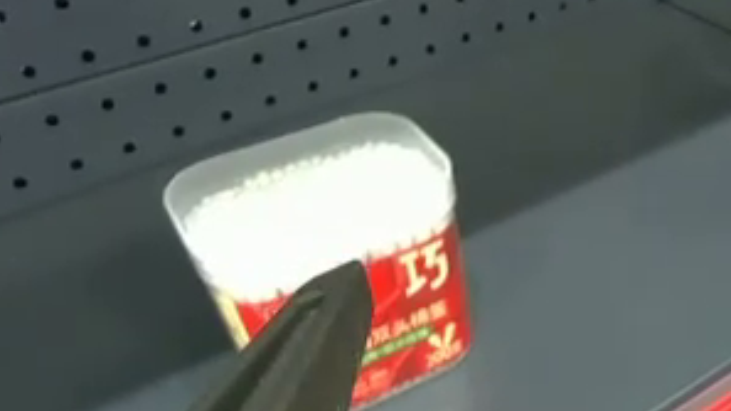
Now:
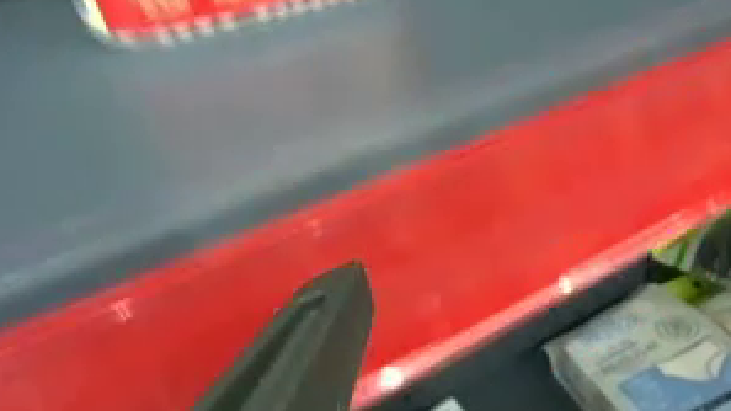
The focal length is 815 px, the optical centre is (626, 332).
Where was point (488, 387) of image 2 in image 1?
out of view
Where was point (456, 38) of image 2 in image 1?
out of view
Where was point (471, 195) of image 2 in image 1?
out of view
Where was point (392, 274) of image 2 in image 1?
out of view
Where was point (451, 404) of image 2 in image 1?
out of view
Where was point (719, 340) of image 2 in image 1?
out of view
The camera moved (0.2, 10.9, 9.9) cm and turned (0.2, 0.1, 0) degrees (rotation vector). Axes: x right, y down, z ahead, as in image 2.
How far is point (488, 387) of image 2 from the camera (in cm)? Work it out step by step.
Match in image 1: out of view, so can't triangulate
Depth: about 68.2 cm
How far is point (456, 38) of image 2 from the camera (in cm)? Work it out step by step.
Match in image 1: out of view, so can't triangulate
Depth: about 20.4 cm
